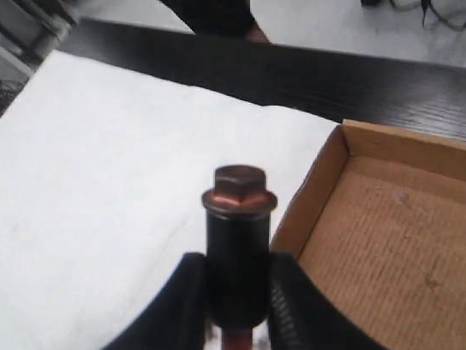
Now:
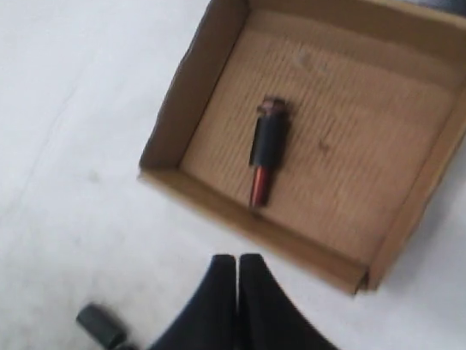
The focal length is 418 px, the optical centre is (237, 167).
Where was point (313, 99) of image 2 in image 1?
[415, 236]
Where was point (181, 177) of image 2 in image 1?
hidden
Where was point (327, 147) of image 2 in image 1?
[434, 283]
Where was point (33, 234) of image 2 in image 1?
out of view
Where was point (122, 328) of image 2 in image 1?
out of view
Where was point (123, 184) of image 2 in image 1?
hidden
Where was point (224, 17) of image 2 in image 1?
[328, 162]
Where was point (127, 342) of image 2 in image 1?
out of view
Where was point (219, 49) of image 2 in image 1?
[322, 188]
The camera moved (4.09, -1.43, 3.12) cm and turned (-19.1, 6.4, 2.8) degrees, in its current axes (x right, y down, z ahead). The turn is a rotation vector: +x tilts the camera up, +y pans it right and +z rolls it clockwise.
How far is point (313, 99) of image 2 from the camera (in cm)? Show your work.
Match in image 1: (415, 236)
Lens distortion: small
Corrected for the turn = (415, 236) rotated by (19.1, -6.4, -2.8) degrees = (362, 88)
Shift in x = 362 - 313 = 49 px
Pixels from centre = 362 - 237 = 125 px
Depth = (focal length * move right - pixels from centre * move ahead) / shift = (418 * 4.09 - 125 * 3.12) / 49 = (1709.62 - 390) / 49 = 1319.62 / 49 = 26.9 cm
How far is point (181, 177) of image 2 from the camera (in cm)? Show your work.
Match in image 1: hidden, so can't triangulate
Depth by eye ~ 29.5 cm
